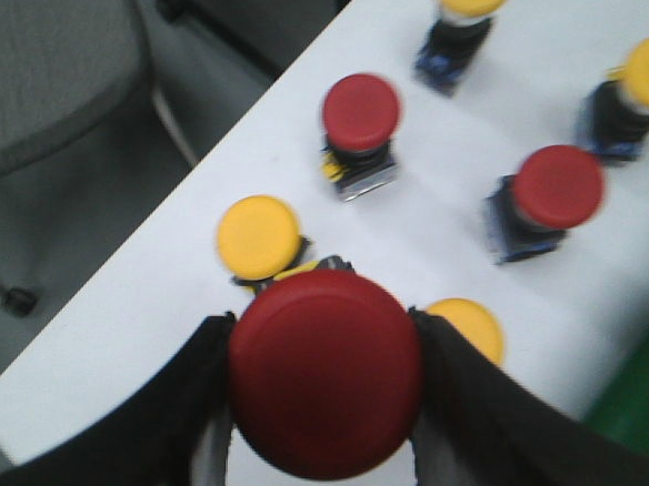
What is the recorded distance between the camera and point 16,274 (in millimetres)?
1104

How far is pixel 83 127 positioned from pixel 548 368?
0.643 m

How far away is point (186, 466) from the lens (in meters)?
0.080

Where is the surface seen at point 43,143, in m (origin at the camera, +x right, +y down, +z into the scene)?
(-0.361, -0.128, 0.700)

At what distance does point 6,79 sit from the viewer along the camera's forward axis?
0.709 meters

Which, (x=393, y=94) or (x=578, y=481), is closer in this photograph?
(x=578, y=481)

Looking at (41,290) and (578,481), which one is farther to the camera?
(41,290)

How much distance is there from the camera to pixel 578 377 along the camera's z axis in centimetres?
28.6

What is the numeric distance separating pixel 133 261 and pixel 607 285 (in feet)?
0.865

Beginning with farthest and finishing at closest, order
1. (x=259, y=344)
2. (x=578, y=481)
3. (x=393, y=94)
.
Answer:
(x=393, y=94), (x=259, y=344), (x=578, y=481)

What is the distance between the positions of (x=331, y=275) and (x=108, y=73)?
68.3 cm

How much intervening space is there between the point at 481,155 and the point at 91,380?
255 millimetres

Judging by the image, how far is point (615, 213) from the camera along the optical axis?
305 millimetres

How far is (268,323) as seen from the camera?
0.108 m

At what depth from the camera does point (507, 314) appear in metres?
0.296

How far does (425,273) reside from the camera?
1.000 feet

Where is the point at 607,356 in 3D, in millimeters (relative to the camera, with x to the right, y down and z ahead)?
(146, 59, 287)

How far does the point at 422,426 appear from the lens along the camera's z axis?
0.113 m

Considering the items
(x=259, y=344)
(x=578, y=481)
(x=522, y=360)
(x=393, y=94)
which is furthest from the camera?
(x=522, y=360)

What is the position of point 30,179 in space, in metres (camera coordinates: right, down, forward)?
(-0.622, -0.135, 1.154)

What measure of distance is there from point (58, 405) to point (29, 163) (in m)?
0.514

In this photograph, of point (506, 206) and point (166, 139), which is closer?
point (506, 206)

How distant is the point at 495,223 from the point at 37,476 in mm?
254
